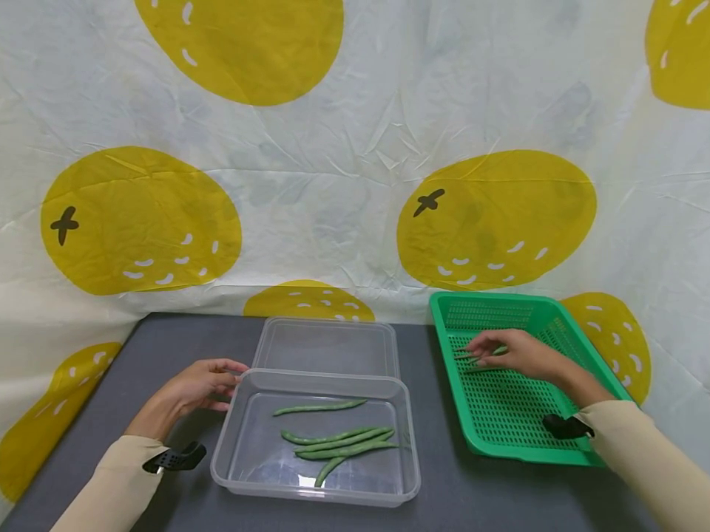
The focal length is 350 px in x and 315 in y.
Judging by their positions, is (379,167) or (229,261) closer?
(379,167)

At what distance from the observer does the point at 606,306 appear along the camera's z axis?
747mm

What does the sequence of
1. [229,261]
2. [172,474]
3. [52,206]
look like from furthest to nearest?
[229,261]
[172,474]
[52,206]

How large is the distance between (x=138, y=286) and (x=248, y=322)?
0.799ft

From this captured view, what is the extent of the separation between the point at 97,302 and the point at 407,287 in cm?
59.1

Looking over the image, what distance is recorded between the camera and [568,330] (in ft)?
2.29

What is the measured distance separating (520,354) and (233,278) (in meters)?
0.54

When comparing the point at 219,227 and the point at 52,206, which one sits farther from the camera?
the point at 219,227

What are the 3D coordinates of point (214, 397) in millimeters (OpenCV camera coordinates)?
(-234, 244, 557)

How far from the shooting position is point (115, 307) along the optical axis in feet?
2.09

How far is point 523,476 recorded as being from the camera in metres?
0.56

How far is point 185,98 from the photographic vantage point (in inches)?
19.05

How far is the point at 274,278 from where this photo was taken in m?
0.71

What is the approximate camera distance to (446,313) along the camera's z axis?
0.76 m

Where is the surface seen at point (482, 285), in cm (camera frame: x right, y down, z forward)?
(25.9, 4.5, 73.9)

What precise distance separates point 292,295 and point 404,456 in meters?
0.39

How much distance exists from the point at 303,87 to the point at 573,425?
0.62 m

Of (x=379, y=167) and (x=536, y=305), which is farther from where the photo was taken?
(x=536, y=305)

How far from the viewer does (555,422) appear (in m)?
0.51

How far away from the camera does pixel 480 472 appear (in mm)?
563

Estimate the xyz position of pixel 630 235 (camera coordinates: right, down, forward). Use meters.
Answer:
(0.473, -0.059, 0.647)

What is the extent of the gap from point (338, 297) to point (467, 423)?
1.175ft

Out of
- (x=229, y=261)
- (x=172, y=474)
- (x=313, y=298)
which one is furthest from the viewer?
(x=313, y=298)
